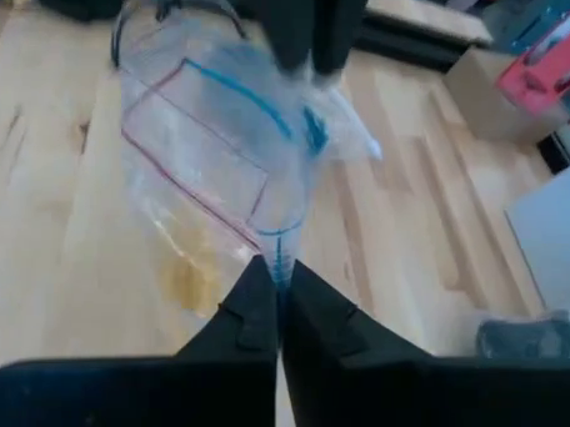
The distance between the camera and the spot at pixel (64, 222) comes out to 0.262 metres.
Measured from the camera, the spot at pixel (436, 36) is 0.580 metres away.
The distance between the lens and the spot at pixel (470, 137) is 0.513 metres.
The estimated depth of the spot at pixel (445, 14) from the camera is 0.655 metres.
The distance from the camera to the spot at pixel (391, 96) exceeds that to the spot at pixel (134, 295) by 0.238 metres.
